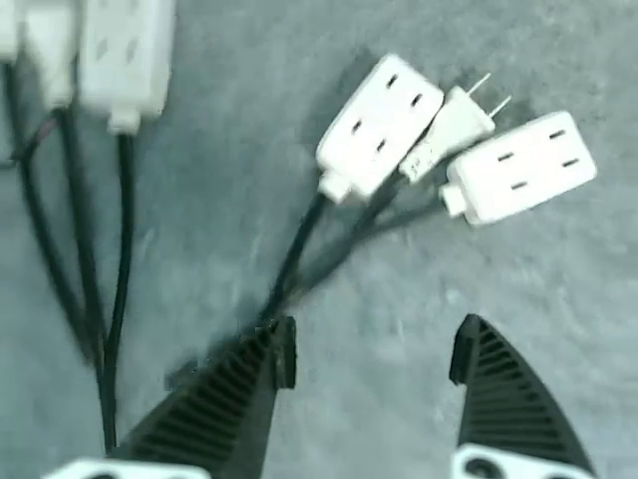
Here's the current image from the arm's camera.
please estimate depth for the loose plug @ 454,122
7.3 inches or so.

please estimate depth for point 185,77
7.5 inches or so.

please estimate depth for point 551,183
7.3 inches or so.

please estimate depth for point 442,71
7.6 inches or so.

